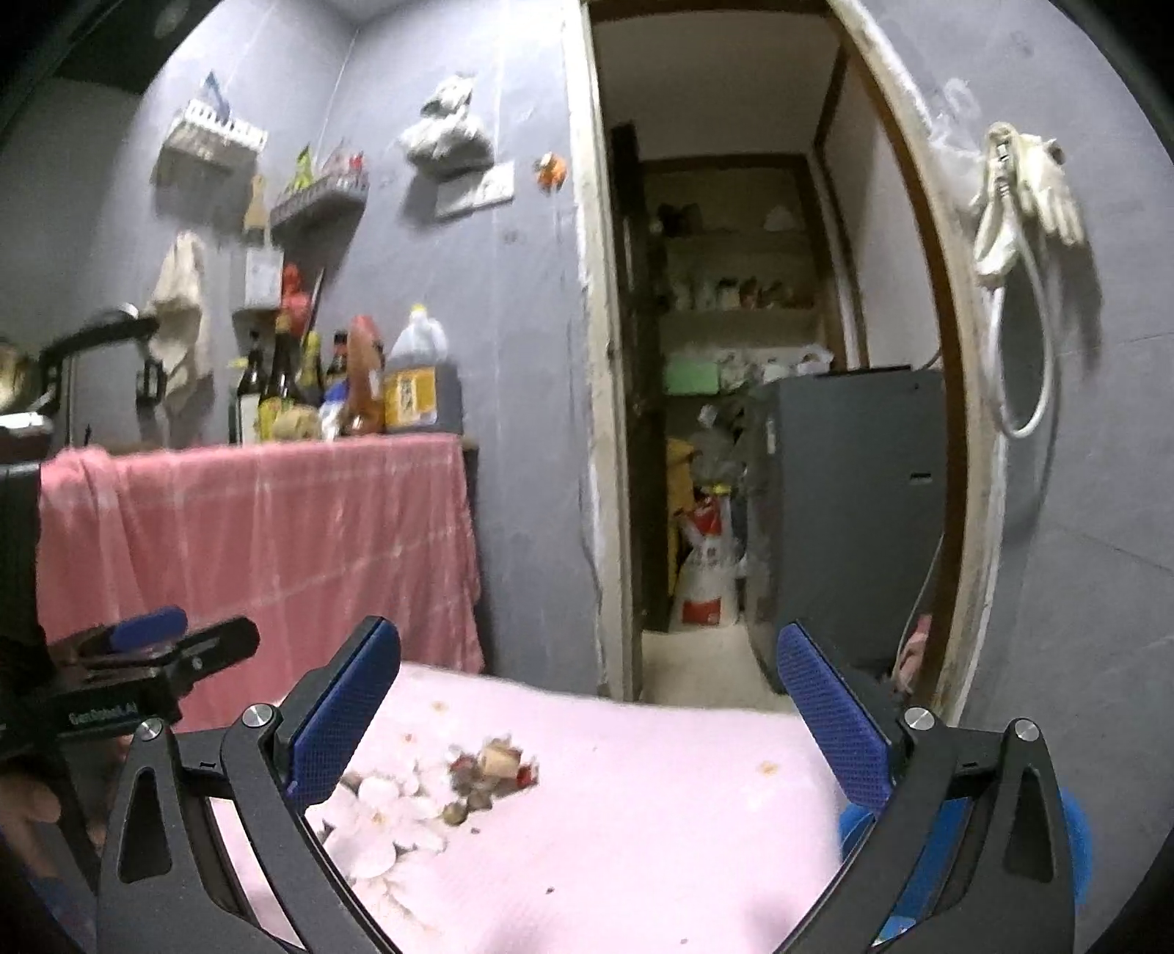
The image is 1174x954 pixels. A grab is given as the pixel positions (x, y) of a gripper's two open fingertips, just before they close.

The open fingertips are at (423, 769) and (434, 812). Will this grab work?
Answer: No

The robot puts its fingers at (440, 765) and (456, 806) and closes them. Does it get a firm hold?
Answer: No

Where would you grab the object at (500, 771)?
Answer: [[480, 746], [519, 804]]

